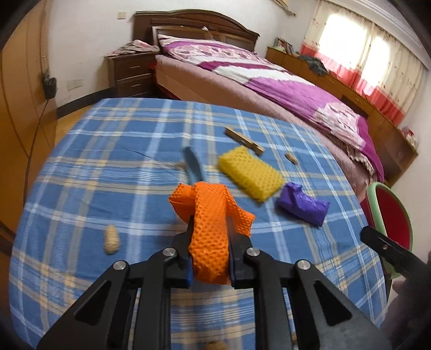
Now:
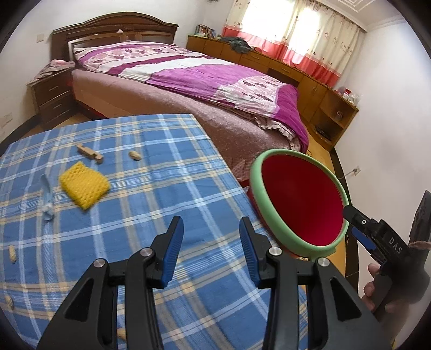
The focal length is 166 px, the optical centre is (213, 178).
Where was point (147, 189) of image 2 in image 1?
[311, 194]
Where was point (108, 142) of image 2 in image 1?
[258, 136]
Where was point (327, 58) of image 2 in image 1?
[395, 94]
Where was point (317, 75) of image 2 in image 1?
[385, 110]
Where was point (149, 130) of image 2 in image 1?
[291, 137]
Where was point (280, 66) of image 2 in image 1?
[353, 95]
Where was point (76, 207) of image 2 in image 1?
[246, 197]
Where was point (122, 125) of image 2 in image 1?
[264, 123]
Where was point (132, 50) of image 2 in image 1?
[219, 49]
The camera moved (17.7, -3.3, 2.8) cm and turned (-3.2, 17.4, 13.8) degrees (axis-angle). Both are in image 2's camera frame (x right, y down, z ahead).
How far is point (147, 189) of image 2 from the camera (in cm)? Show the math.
Same point in image 1: (311, 194)
Lens distortion: too large to triangulate
Estimated depth ≈ 23.1 cm
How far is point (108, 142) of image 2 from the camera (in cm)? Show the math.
Same point in image 1: (258, 136)
Lens distortion: too large to triangulate
Estimated depth ≈ 27.2 cm
